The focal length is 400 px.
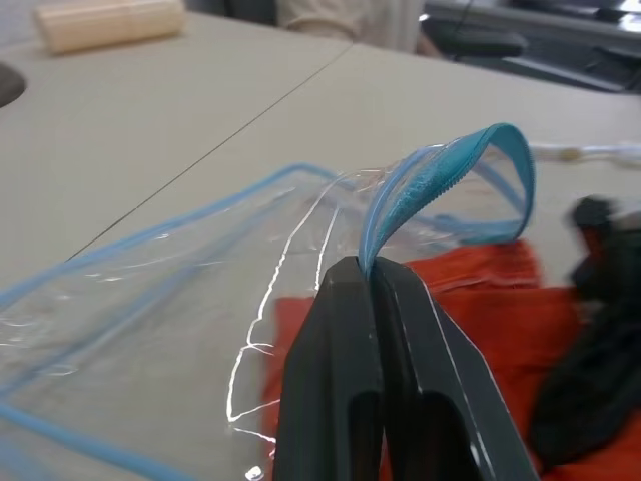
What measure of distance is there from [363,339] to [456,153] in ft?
0.19

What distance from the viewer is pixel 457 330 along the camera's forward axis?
0.221 ft

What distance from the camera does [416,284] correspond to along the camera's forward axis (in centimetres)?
7.6

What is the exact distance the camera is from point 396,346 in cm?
6.5

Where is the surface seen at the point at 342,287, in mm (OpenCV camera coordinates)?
(4, 9, 77)

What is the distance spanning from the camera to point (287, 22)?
34.65 inches

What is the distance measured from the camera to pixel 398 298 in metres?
0.07

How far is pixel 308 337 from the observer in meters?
0.07

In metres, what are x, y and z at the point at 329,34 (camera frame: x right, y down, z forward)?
(0.019, -0.459, 0.866)

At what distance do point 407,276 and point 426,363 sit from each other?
22mm

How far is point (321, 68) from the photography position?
0.55 meters

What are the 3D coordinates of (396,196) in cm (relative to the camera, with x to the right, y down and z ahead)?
(1.8, -1.1, 9.4)

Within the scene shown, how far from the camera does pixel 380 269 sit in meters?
0.08

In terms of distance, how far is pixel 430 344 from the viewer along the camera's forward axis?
63 mm
